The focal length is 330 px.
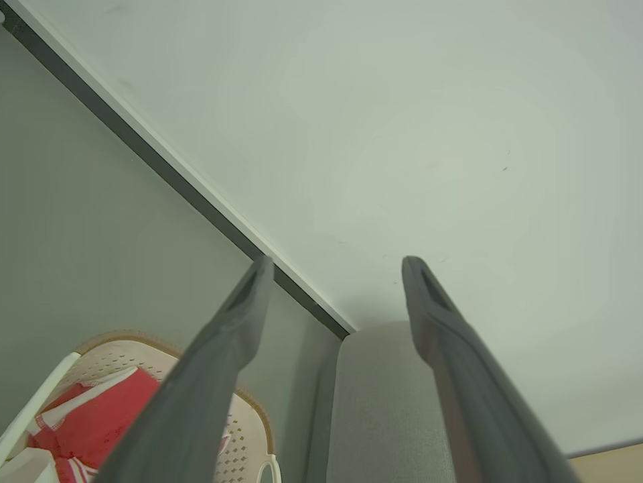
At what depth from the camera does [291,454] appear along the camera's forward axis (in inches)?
25.00

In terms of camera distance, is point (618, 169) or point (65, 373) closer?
point (65, 373)

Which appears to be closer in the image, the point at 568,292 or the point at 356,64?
the point at 356,64

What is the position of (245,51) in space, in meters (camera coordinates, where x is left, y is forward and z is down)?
(0.122, 0.537, -0.309)

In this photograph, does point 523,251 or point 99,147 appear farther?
point 523,251

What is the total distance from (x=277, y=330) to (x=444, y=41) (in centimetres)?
66.1

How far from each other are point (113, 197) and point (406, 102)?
21.29 inches

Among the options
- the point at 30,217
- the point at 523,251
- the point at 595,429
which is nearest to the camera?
the point at 30,217

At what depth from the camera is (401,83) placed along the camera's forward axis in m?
0.543

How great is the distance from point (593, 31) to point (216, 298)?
2.603 ft

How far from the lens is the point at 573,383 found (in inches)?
37.44

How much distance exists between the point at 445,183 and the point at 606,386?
0.933 meters

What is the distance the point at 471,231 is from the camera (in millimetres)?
688

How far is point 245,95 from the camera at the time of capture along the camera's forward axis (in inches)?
22.68

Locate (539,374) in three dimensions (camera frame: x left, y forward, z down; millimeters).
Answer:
(-679, 944, 413)

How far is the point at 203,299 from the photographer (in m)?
0.645

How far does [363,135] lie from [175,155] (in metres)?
0.367

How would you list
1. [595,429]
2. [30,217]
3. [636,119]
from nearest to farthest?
[30,217] → [636,119] → [595,429]

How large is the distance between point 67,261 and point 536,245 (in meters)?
0.880

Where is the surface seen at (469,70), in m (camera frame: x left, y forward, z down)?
(-0.242, 0.521, -0.279)

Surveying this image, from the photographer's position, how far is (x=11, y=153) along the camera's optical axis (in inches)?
18.72

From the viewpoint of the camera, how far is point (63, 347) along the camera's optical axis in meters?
0.431

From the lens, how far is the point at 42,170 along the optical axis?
0.504 meters
